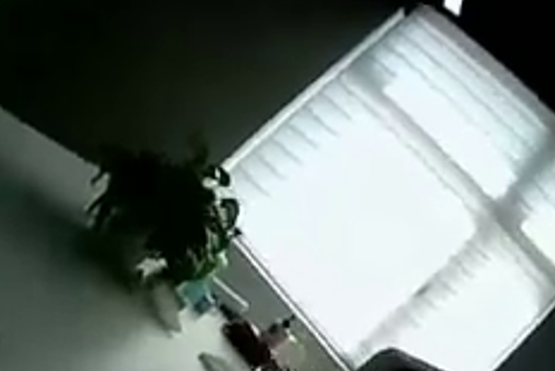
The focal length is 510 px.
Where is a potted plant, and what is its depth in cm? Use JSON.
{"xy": [166, 211], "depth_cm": 110.1}
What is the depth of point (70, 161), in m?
1.568
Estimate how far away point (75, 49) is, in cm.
299.1
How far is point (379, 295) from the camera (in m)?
2.492
